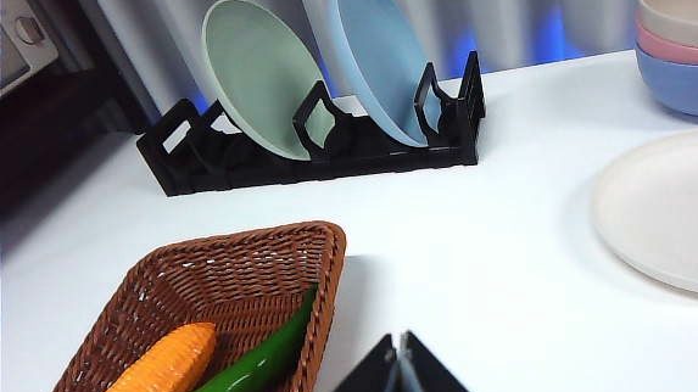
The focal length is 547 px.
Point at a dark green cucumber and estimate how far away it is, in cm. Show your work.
Position in the image: (245, 378)
Endpoints: (241, 357), (269, 388)
Size in the image = sqrt((269 - 241)**2 + (388 - 357)**2) = 42 px
Physical size ~ 3.0 cm
Depth = focal length * physical size / size in the image = 547 * 3.0 / 42 = 39.1 cm
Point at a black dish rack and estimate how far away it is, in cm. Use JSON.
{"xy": [310, 145], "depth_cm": 63.2}
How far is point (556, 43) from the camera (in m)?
0.759
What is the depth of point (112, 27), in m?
0.794
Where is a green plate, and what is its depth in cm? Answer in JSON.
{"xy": [257, 73], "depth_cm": 64.9}
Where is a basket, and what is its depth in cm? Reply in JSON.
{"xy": [233, 273], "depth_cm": 48.9}
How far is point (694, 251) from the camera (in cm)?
42.2
